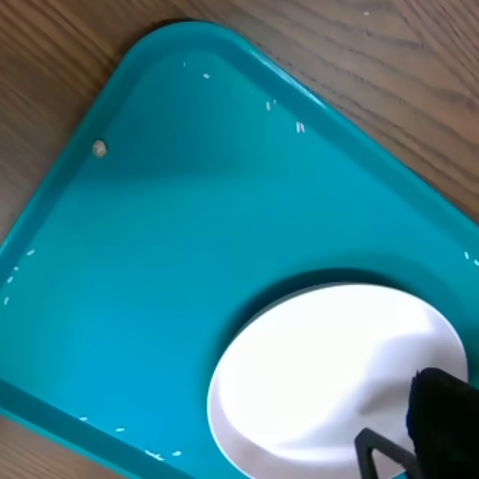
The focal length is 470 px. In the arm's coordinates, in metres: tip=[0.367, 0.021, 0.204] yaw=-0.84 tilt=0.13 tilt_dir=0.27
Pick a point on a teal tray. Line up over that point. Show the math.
Teal tray: at (235, 209)
Going straight down, the gripper lands at: (166, 162)
Offset right in the picture ~ 0.045 m
Offset up in the picture ~ -0.031 m
Picture right, in the arm's axes = (cos(yaw), sin(yaw)) = (cos(-0.84), sin(-0.84)) = (0.667, -0.745)
Picture up, in the arm's axes = (-sin(yaw), cos(yaw)) = (0.745, 0.667)
Move = offset right * picture right + offset up * picture up = 0.045 * (0.667, -0.745) + (-0.031) * (0.745, 0.667) = (0.007, -0.054) m
Target = tip + move = (0.367, 0.021) + (0.007, -0.054) = (0.374, -0.033) m
Length of the move = sqrt(0.007**2 + (-0.054)**2) = 0.054 m
Lined up before moving (within 0.02 m)? 0.054 >= 0.02, so no
